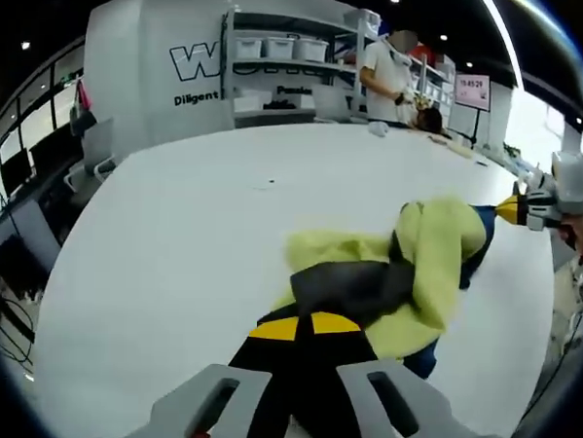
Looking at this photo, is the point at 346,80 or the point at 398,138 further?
the point at 346,80

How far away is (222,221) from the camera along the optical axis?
29.7cm

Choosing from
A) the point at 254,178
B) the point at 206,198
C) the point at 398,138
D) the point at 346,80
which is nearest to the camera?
the point at 206,198

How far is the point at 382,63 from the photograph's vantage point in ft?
3.39

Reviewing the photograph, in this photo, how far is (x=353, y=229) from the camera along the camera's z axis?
0.29 m

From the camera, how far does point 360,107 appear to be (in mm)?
2263

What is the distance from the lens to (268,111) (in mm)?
1833

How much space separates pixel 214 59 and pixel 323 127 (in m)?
1.94

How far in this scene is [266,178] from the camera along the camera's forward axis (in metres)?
0.42

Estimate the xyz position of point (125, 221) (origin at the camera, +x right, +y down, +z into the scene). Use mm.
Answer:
(-307, 3, 290)

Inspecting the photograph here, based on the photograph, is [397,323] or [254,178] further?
[254,178]

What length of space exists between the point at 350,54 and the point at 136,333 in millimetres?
2975

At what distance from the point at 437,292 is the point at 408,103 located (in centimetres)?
140.4

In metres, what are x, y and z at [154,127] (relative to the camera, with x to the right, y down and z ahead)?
(-1.576, -1.062, 1.816)

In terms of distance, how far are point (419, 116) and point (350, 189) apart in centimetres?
173.1

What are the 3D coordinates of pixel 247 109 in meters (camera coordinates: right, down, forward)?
(-0.424, -1.059, 1.768)

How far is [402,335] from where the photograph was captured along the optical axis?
0.13m

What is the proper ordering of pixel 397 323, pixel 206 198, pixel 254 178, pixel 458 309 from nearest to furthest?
pixel 397 323, pixel 458 309, pixel 206 198, pixel 254 178

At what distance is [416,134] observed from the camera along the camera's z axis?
114.1 cm

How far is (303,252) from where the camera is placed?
9.49 inches

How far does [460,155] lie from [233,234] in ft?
4.27

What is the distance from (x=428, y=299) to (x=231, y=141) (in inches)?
28.19

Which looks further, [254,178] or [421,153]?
[421,153]
